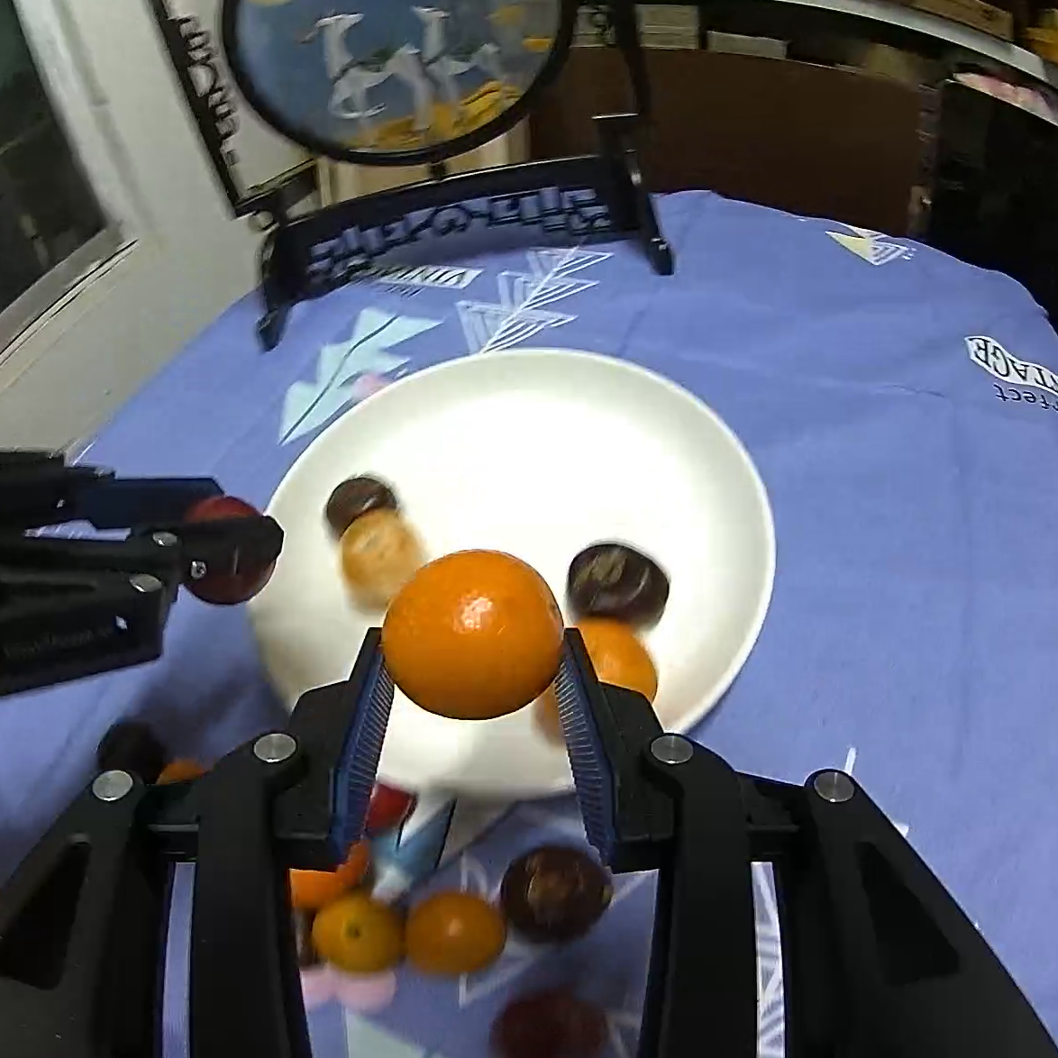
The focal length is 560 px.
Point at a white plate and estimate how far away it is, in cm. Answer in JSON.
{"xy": [529, 453], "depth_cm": 31.7}
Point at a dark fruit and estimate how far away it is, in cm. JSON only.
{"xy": [554, 889], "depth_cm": 16.2}
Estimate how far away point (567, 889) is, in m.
0.160
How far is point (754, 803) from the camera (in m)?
0.066
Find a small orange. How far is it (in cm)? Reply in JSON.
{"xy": [474, 628], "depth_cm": 10.2}
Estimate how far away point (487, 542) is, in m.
0.284
